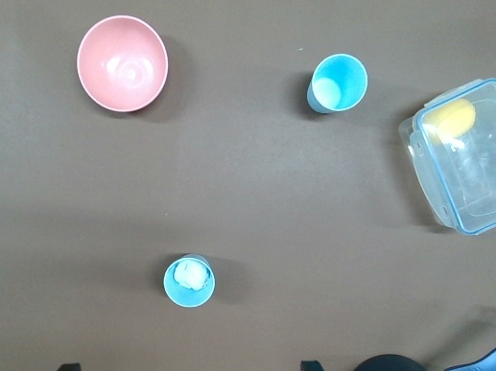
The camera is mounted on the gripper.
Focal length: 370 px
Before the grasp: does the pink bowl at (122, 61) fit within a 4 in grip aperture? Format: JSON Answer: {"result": false}
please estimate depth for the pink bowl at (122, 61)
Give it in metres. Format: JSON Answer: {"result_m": 0.583}
